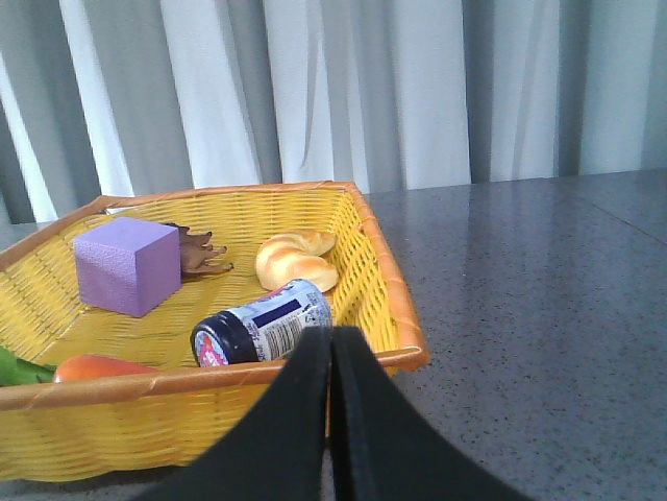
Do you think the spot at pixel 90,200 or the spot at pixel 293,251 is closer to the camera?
spot at pixel 293,251

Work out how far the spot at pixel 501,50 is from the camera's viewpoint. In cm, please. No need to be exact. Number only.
70

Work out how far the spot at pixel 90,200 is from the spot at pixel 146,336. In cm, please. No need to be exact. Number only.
46

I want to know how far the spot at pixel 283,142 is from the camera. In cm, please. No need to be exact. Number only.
73

